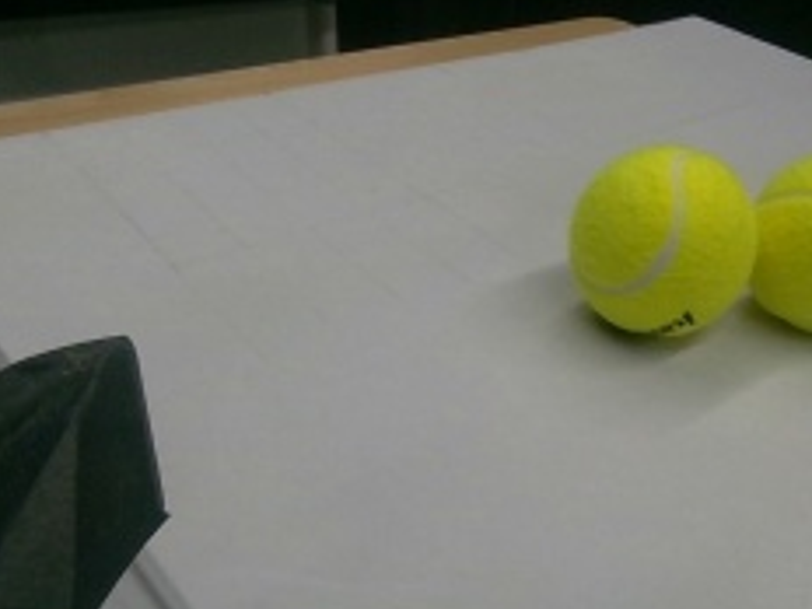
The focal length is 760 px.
[request] I'm about to grab the ball seen at column 663, row 239. How wide is it (cm)? Answer in JSON.
[reply] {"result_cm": 6.3}
